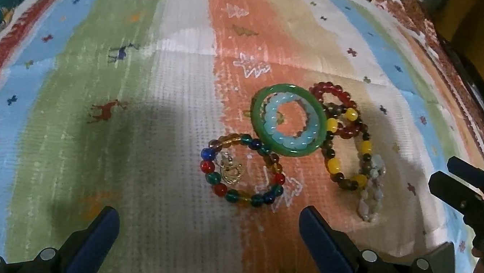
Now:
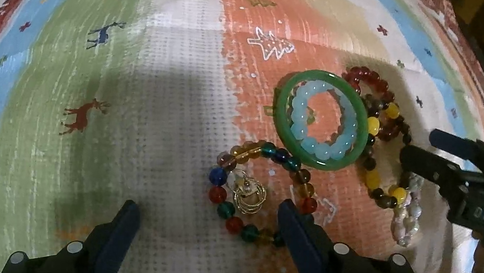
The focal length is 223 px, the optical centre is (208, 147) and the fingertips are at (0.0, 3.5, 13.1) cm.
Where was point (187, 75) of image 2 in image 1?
[187, 86]
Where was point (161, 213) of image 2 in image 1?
[165, 179]
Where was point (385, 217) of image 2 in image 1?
[348, 197]
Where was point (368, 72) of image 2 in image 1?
[332, 86]
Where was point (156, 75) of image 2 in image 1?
[164, 85]
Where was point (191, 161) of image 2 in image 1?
[189, 145]
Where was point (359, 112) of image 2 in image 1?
[320, 116]
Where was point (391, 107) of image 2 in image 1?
[350, 112]
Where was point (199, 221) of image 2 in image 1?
[194, 186]
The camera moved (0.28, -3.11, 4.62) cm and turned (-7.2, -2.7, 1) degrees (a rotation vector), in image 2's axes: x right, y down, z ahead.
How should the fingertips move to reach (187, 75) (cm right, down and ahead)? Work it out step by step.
Match in image 1: (187, 86)
Lens distortion: too large to triangulate
Depth by eye: about 14.9 cm
Right of the camera: about -1.5 cm
Down from the camera: about -5.0 cm
Offset = (right, down, depth) - fingertips = (-1.5, -5.0, 14.9) - (0.0, 3.5, 13.1) = (-1.5, -8.5, 1.8) cm
Would the fingertips close on that exact spot? no
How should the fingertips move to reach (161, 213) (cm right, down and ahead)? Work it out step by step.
Match in image 1: (165, 179)
Lens distortion: small
Without the rotation = (165, 179) rotated by (7.2, 2.7, -1) degrees = (177, 151)
Shift in y = 151 - 213 = -62 px
Pixels from centre = 151 - 147 = 4 px
Depth = (focal length * move down - pixels from centre * move ahead) / shift = (223 * (-3.11) - 4 * 4.62) / (-62) = (-693.53 - 18.48) / (-62) = -712.01 / (-62) = 11.5 cm
Right of the camera: about -2.6 cm
Down from the camera: about 3.6 cm
Offset = (right, down, depth) - fingertips = (-2.6, 3.6, 11.5) - (0.0, 3.5, 13.1) = (-2.6, 0.1, -1.6) cm
Would the fingertips close on that exact spot? maybe
